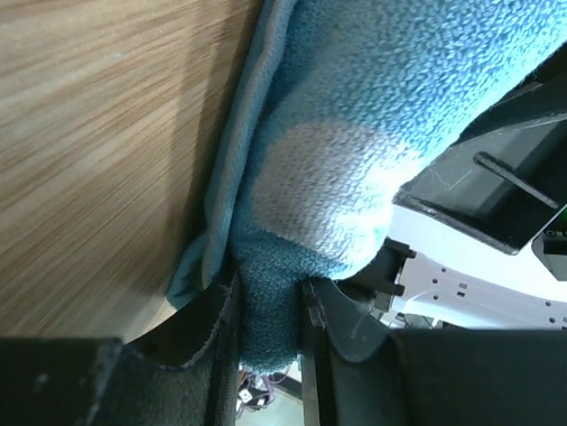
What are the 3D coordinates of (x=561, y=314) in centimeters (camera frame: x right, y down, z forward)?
(28.9, 10.5, 45.3)

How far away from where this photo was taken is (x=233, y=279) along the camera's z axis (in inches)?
4.54

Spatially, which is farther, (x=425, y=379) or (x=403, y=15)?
(x=403, y=15)

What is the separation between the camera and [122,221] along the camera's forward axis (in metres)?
0.082

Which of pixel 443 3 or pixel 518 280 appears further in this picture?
pixel 518 280

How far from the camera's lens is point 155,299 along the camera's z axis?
0.419 ft

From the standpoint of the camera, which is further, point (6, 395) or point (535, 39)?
point (535, 39)

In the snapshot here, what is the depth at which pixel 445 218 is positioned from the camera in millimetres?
153

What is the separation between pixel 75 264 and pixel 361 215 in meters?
0.068

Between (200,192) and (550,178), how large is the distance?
12.4cm

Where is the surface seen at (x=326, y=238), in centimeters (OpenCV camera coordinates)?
(1.1, 0.6, 11.3)

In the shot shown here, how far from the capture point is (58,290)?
7.0cm

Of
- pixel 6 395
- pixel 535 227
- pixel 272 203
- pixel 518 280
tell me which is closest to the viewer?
pixel 6 395

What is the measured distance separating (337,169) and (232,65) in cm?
3.5

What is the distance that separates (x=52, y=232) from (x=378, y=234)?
0.279 ft

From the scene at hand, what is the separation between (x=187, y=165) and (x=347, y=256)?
48 mm

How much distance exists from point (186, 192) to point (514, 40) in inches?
3.24

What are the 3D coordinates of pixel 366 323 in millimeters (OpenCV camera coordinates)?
(16, 21, 85)

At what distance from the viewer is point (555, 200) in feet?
0.508

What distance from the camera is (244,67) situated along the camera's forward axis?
0.354ft

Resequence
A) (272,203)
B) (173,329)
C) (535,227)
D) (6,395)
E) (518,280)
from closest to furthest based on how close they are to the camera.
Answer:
(6,395), (173,329), (272,203), (535,227), (518,280)

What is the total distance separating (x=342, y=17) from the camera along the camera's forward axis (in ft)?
0.311

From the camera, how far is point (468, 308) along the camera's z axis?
18.52 inches
